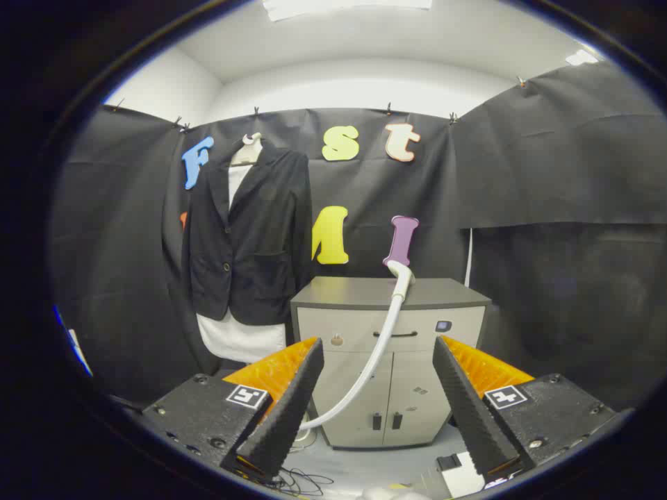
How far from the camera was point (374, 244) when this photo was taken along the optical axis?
43.50 inches

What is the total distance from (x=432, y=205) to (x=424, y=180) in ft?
0.507

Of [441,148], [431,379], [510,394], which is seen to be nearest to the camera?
[510,394]

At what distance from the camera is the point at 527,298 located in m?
0.601

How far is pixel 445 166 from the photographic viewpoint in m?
1.033

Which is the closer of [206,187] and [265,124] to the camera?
[206,187]

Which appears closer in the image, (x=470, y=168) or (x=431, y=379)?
(x=431, y=379)

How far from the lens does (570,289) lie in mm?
396

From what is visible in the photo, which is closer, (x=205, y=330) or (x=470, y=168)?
(x=205, y=330)

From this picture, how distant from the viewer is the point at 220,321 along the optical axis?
24.30 inches

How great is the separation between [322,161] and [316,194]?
20.8cm

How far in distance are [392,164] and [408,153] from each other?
0.120m

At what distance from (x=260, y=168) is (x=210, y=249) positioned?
32.4cm

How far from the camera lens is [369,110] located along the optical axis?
3.459 ft

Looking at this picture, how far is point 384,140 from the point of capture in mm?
1055

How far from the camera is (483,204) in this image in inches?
32.12

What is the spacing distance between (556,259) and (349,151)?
43.59 inches

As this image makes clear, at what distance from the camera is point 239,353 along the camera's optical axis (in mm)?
624

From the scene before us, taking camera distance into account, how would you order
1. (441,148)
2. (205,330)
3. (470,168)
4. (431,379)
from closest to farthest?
(431,379), (205,330), (470,168), (441,148)

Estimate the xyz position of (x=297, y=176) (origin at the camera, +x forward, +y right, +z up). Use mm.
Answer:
(673, -123, 263)

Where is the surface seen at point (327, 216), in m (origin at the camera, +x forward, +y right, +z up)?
(1.074, -0.032, 0.185)

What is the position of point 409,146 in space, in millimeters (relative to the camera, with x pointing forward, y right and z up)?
(1040, 379, 652)

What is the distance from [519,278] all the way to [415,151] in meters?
0.899
